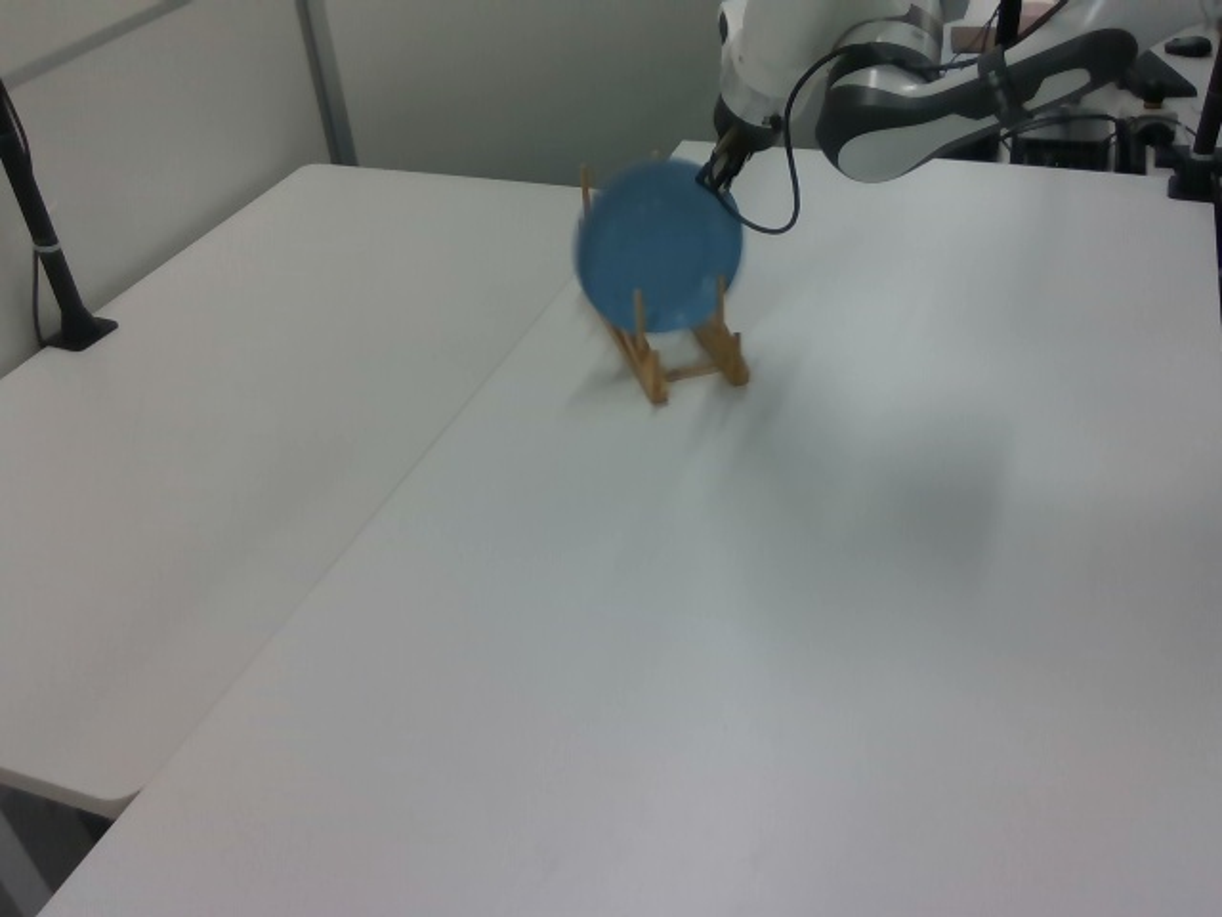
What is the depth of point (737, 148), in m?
1.169
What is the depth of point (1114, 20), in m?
0.877
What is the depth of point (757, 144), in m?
1.160
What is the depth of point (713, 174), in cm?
119.6
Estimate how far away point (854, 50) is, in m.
1.001
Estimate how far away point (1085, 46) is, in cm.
88.6
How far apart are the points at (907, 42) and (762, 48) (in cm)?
12.4
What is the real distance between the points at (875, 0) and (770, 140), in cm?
20.3
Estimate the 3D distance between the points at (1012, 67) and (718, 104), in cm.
31.9
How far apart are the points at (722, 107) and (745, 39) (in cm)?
10.9
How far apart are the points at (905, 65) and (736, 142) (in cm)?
21.9
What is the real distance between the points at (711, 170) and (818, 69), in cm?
16.9
